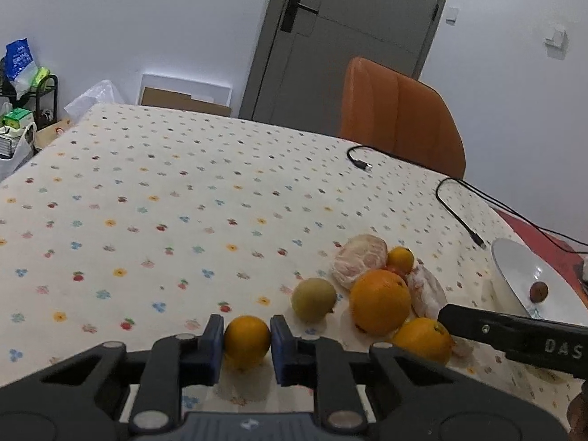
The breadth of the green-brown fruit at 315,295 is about 27 mm.
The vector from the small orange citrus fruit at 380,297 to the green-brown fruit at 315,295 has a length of 40 mm.
